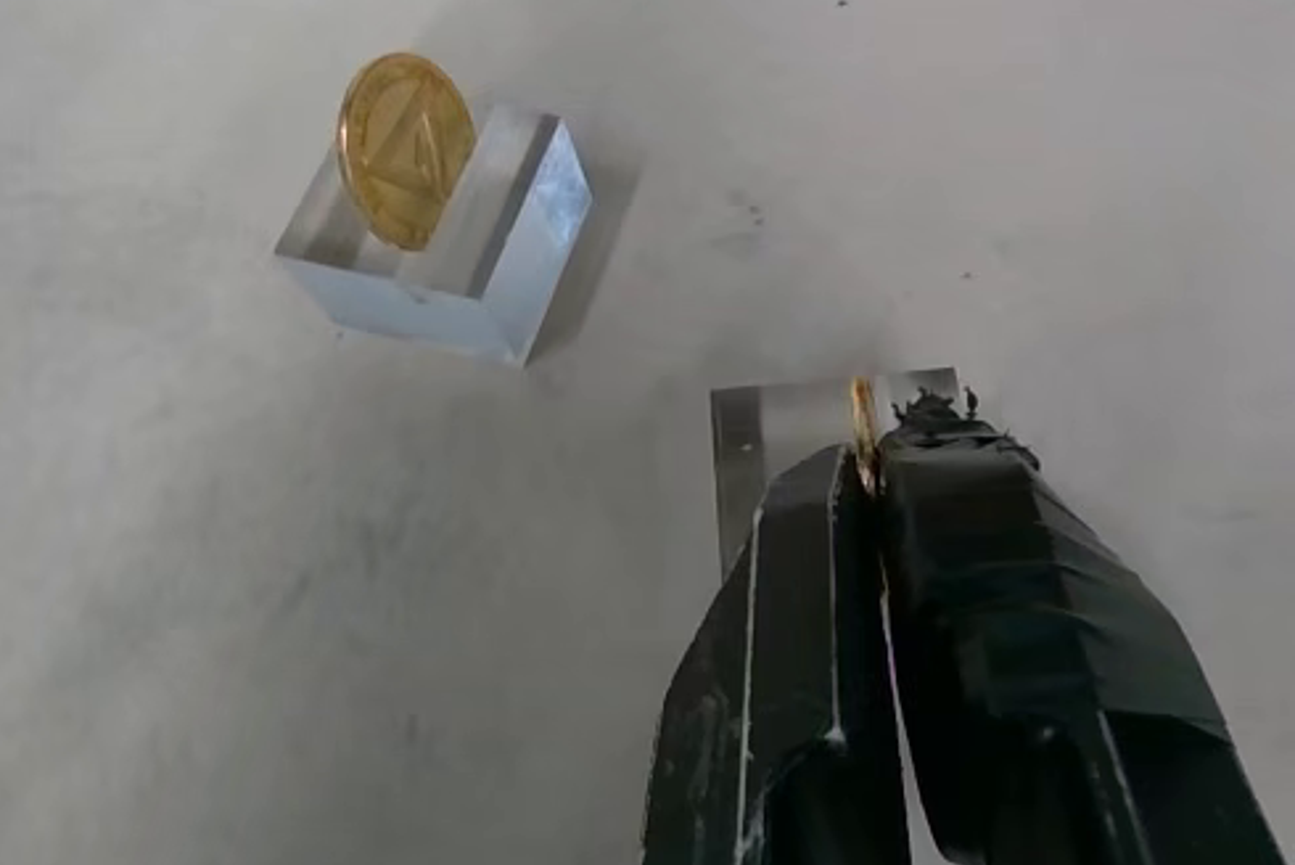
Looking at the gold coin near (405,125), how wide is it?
1.8 cm
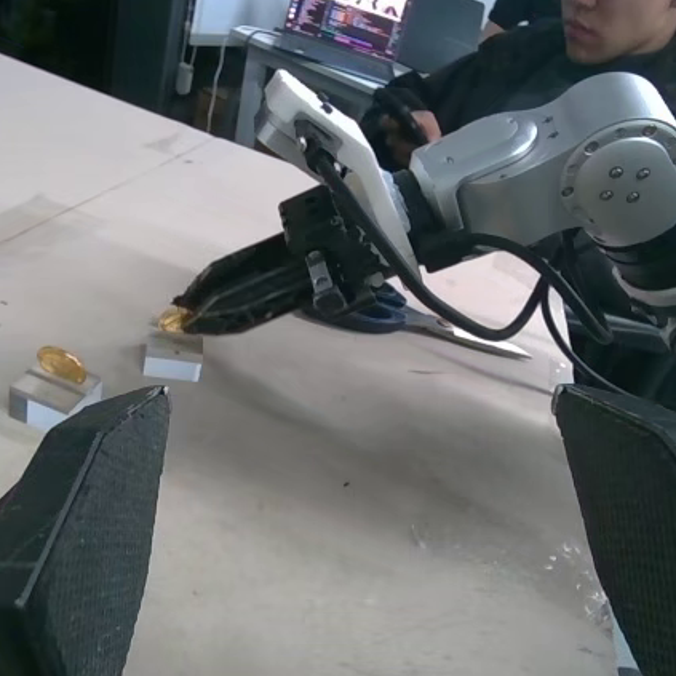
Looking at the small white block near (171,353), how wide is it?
2.8 cm
